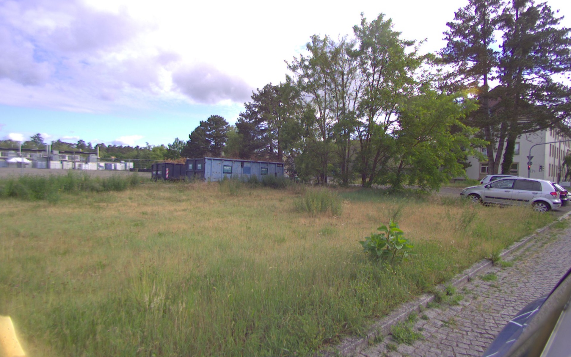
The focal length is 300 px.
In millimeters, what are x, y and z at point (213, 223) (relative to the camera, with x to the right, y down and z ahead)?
(-1767, 1208, 7613)

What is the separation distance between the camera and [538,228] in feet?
27.4

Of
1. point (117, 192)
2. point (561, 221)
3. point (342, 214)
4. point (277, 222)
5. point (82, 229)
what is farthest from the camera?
point (117, 192)

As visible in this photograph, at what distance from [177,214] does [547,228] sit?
36.3 ft

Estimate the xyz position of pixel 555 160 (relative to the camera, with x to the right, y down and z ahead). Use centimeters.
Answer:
(4931, -259, 5324)

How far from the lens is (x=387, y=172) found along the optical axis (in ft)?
53.1

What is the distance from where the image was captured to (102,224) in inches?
267

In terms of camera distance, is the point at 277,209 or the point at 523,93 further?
the point at 523,93

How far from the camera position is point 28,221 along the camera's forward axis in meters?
6.80

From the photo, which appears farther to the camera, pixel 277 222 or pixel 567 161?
pixel 567 161

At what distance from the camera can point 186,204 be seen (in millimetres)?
10617

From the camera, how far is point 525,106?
92.2 feet

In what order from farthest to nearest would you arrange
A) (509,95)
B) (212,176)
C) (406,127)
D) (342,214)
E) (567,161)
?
(567,161)
(509,95)
(212,176)
(406,127)
(342,214)

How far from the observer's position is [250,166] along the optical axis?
1974cm

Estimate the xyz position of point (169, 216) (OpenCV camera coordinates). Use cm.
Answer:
(-321, 113, 841)

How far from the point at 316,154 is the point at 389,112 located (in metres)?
4.90

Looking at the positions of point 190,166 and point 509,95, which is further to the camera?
point 509,95

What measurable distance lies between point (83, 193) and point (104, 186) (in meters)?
1.23

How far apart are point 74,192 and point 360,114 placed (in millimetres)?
13839

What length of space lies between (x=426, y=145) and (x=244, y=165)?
428 inches

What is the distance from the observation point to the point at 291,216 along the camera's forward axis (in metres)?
8.64

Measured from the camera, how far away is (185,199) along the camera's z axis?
1178 centimetres

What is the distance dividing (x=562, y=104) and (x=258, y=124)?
43954mm
